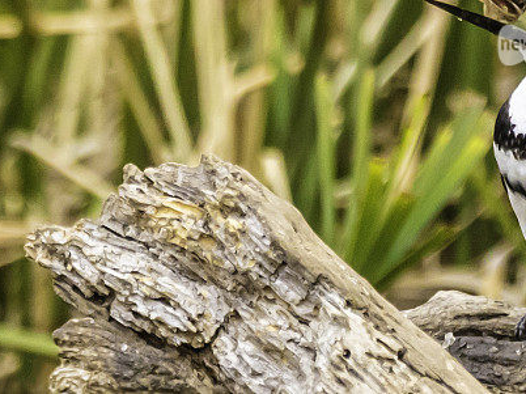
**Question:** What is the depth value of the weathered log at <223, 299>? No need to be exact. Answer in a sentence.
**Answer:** I'd estimate 76 centimetres.

